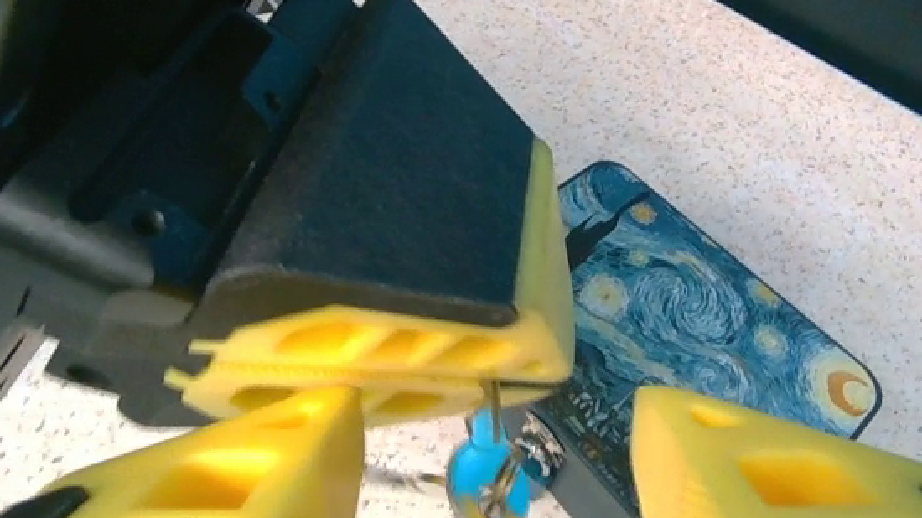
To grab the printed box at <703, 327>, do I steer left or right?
Right, judging by the image.

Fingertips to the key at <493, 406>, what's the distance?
The gap is 1.9 centimetres.

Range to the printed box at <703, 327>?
The depth is 29.9 centimetres.

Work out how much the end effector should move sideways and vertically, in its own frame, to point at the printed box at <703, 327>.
You'd move 9.6 centimetres to the right and 12.3 centimetres down.

